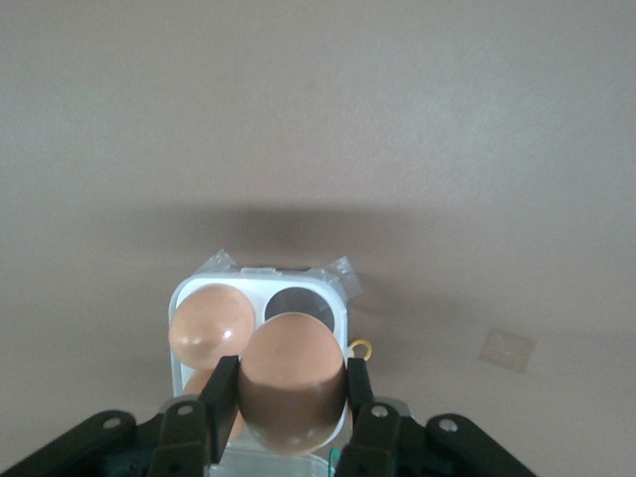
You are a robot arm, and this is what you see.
For this image, determine the depth of the egg at (290, 382). Give it in millimeters.

137

Measure the point at (556, 44) to the point at (120, 397), straight line. Give it in millimeters.

359

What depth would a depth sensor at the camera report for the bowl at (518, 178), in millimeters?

Not in this picture

